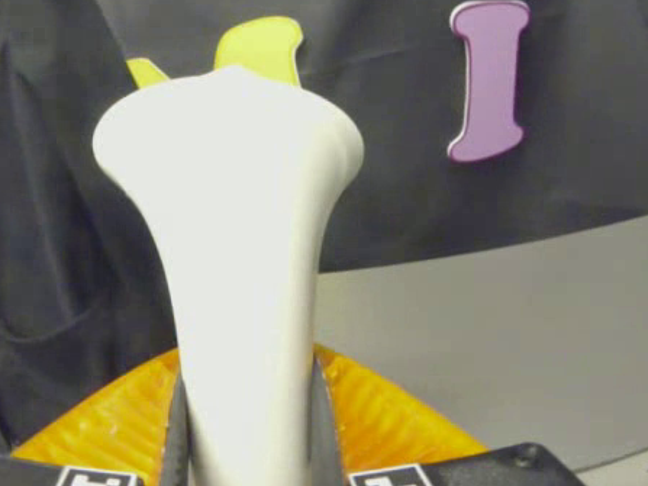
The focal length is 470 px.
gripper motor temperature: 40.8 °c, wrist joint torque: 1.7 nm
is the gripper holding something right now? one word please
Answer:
yes
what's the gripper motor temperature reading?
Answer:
the gripper motor is at 40.8 °c.
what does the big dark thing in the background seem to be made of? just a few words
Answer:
some kind of fabric
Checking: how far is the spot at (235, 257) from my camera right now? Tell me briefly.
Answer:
It's 12.4 centimeters away.
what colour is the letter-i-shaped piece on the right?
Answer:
it's purple.
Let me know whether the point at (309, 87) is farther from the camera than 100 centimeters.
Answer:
no
